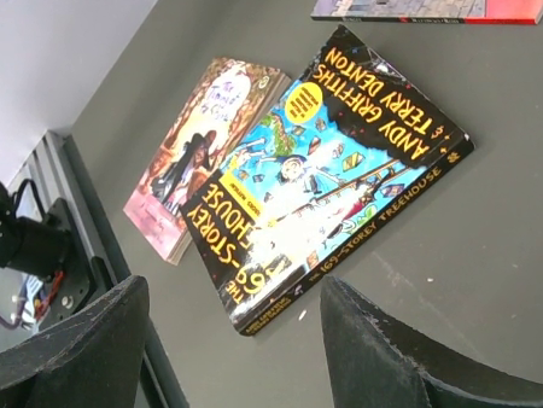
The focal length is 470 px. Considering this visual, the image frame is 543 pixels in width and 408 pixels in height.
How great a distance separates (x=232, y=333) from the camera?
35.6 cm

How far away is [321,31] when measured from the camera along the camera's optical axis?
425 mm

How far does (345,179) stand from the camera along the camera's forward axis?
1.042ft

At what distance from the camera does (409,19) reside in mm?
362

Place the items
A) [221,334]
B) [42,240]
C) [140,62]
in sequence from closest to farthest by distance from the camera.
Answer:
[221,334] < [42,240] < [140,62]

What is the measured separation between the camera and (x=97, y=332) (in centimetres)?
9.3

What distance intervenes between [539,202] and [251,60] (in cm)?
30.7

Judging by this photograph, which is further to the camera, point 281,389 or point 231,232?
point 231,232

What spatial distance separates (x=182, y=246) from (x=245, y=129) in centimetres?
12.0

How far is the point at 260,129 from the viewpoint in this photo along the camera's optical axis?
0.377 metres

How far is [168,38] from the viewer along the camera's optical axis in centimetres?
61.9

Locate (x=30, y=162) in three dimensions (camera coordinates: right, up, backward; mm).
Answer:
(-403, 70, -769)

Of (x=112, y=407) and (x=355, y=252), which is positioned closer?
(x=112, y=407)

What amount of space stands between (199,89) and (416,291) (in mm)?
333

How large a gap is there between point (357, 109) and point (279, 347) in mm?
171

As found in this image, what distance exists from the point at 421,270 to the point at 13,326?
52.1 cm

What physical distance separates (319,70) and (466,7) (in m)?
0.106

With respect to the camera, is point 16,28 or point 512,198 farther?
point 16,28

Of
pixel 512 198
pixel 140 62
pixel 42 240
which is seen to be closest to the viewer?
pixel 512 198

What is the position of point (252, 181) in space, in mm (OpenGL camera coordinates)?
(-15, 17, -365)

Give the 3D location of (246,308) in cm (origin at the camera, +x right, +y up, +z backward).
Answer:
(-1.8, -7.4, -33.2)

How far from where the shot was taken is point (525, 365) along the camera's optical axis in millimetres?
232

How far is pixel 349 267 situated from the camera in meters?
0.315
